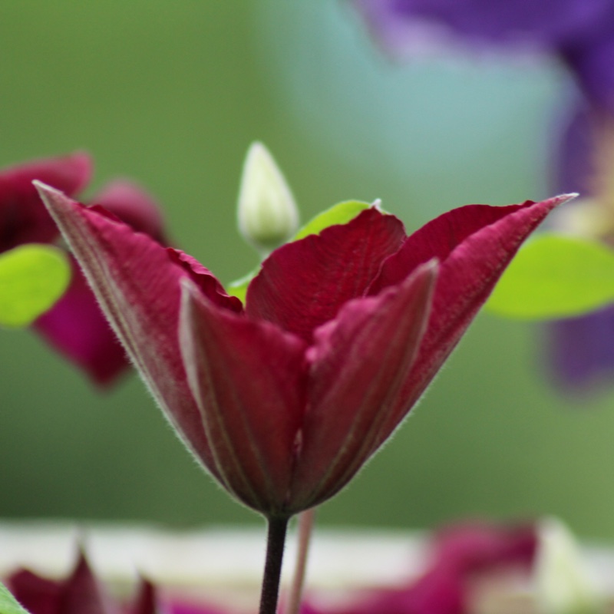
Input: Whats the length of the clematis petal near (136, 305)
1. 0.03 m 2. 0.24 m 3. 0.05 m 4. 0.11 m
Output: 3
Input: distance from the dark red clematis flower near (298, 337) to the clematis petal near (136, 305)?
1. 0.03 m 2. 0.05 m
Output: 1
Input: what depth is the dark red clematis flower near (298, 337) at
1. 0.25 m 2. 0.18 m 3. 0.12 m 4. 0.09 m
Output: 1
Input: What's the distance to the clematis petal near (136, 305) from the camera position?
1. 0.24 m 2. 0.08 m 3. 0.13 m
Output: 1
Input: Can you tell how far the green leaf near (310, 228) is from the camera?
1. 0.29 m 2. 0.08 m 3. 0.15 m
Output: 1
